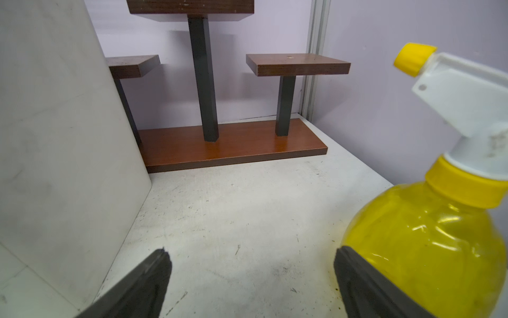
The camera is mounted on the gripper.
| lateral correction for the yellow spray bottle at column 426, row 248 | 10.8 cm to the right. |
